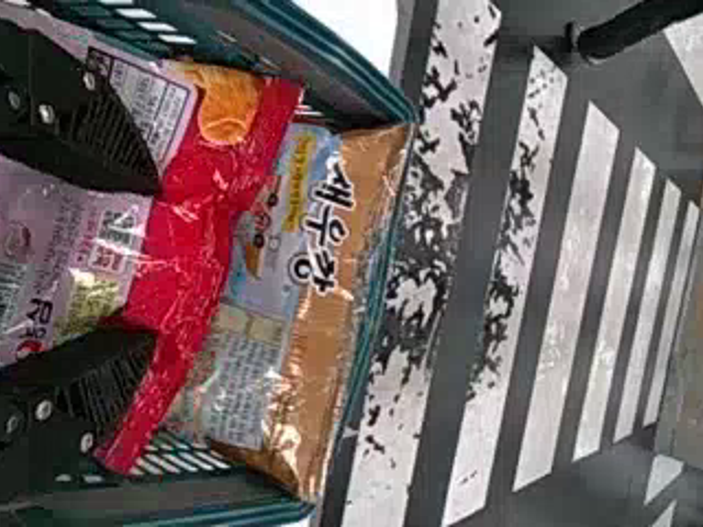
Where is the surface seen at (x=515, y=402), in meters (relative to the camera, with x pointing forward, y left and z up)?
(2.642, -0.870, -0.750)

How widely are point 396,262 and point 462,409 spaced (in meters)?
0.92

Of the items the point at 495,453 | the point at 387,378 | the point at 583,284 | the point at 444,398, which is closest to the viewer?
the point at 387,378

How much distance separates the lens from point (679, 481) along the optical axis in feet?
22.97

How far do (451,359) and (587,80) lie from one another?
5.681ft

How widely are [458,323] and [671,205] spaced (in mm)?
3303

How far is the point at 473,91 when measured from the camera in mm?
1904

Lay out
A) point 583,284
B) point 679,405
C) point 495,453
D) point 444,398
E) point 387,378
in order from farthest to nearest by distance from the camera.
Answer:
1. point 679,405
2. point 583,284
3. point 495,453
4. point 444,398
5. point 387,378

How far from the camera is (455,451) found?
7.379ft

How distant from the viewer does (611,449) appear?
4203mm

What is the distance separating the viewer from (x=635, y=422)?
4.68m

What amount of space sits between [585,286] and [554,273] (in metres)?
0.51

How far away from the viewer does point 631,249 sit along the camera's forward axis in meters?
3.72

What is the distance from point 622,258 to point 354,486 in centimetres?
279.5

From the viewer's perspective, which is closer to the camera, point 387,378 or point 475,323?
point 387,378

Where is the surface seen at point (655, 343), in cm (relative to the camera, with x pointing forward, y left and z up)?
(469.7, -282.3, -75.1)

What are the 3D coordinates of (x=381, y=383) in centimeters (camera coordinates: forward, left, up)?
(176.1, -10.4, -43.8)

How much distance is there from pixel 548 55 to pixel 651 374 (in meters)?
3.75

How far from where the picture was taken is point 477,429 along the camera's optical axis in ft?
7.82

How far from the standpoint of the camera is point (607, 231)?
3272mm

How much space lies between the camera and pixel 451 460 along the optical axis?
7.343 ft

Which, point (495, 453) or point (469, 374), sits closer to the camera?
point (469, 374)
